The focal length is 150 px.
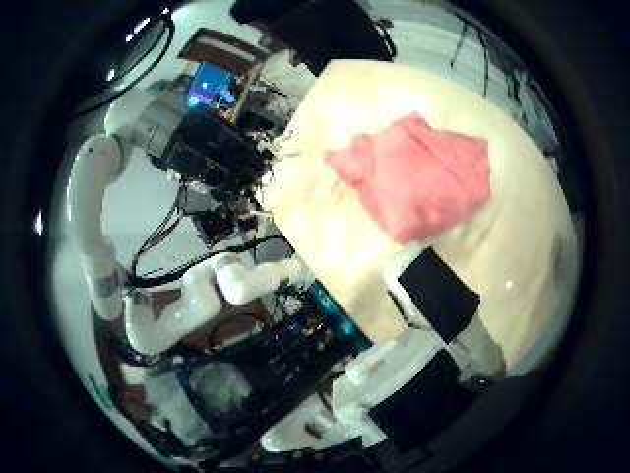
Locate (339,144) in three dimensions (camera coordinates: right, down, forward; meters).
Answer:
(0.092, -0.271, 0.413)

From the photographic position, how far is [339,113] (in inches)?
15.86

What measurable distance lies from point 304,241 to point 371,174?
0.311 metres

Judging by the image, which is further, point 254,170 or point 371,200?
point 371,200

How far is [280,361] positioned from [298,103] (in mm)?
2298

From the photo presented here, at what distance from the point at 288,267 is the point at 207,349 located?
1.884 feet

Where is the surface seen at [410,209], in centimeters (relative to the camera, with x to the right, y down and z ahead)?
(18.8, -4.2, 24.2)

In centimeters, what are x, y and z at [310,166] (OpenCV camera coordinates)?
(0.1, -23.0, 49.0)

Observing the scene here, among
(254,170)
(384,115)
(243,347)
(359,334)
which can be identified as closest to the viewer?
(254,170)

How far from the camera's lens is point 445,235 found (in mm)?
254

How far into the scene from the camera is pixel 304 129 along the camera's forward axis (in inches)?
19.78

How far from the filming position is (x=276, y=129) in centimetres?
152.1

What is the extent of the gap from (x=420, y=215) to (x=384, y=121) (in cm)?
29.0

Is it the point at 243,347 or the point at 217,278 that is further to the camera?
the point at 243,347

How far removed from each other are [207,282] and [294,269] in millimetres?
270

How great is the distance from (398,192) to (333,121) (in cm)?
34.6

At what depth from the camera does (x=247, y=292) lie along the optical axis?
1.139 ft

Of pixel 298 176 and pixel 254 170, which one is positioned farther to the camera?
pixel 298 176

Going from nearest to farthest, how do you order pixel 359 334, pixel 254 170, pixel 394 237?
1. pixel 254 170
2. pixel 394 237
3. pixel 359 334

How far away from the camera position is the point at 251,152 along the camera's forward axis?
0.642 feet

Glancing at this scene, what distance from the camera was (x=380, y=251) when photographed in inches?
14.01

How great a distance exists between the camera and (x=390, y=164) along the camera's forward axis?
0.282m

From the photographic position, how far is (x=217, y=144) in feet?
0.524
